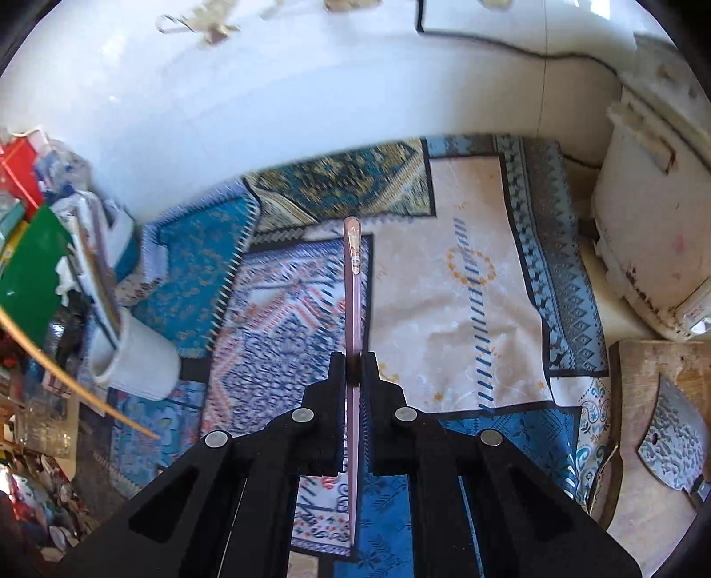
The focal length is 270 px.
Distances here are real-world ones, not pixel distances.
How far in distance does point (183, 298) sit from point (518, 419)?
41.2 cm

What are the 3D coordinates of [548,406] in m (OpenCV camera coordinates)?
(0.160, 0.090, 0.161)

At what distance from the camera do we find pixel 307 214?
35.1cm

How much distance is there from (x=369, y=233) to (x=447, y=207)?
0.331 ft

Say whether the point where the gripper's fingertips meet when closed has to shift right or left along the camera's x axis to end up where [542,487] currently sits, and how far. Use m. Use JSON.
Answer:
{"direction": "right", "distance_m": 0.047}

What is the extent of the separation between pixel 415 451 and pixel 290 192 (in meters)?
0.356

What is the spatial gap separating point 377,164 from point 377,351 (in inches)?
8.60

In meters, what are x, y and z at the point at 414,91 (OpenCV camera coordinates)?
(0.071, -0.216, 0.228)

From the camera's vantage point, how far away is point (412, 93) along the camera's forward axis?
231 mm

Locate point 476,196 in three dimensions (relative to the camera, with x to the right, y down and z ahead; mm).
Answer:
(154, -116, 287)

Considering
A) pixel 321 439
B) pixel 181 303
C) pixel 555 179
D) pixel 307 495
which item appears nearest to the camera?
pixel 321 439

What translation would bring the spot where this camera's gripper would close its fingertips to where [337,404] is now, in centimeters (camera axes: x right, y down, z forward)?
(-0.4, -0.1, -4.6)

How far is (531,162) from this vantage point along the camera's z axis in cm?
24.0

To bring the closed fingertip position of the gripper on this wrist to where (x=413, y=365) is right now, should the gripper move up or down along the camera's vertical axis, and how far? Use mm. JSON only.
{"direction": "down", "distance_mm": 24}

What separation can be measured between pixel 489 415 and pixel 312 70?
0.368 m

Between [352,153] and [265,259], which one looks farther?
[265,259]

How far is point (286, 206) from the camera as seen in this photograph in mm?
367

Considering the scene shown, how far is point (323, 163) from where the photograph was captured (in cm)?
31.0

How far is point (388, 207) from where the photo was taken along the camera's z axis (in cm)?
32.3

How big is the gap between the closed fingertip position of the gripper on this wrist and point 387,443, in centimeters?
6.1

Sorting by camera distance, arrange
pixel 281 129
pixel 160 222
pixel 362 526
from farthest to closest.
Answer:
pixel 160 222 > pixel 281 129 > pixel 362 526

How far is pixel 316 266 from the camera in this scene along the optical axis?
0.990 ft

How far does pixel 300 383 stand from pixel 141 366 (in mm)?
173

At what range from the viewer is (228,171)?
34.3 cm

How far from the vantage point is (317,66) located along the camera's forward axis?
212 millimetres

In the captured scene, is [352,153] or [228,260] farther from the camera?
[228,260]
